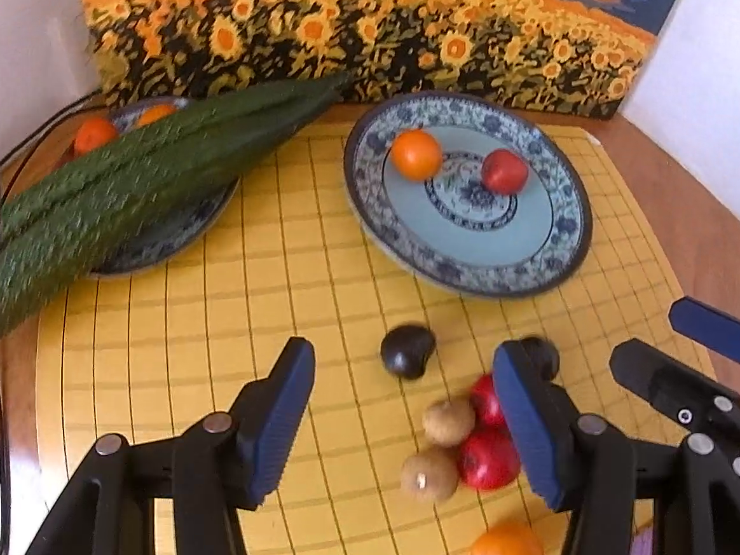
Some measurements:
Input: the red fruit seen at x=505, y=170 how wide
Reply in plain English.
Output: I'd say 3.3 centimeters.
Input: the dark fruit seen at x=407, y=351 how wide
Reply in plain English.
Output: Around 2.4 centimeters across.
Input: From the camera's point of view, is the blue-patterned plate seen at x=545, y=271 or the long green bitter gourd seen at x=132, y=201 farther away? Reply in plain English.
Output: The blue-patterned plate is further.
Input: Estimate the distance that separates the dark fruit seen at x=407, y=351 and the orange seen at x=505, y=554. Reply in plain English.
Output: It's about 10.9 centimeters.
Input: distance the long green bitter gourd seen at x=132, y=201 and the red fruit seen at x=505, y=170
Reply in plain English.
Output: Close to 22.0 centimeters.
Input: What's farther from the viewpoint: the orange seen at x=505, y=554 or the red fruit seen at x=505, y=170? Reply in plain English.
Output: That's the red fruit.
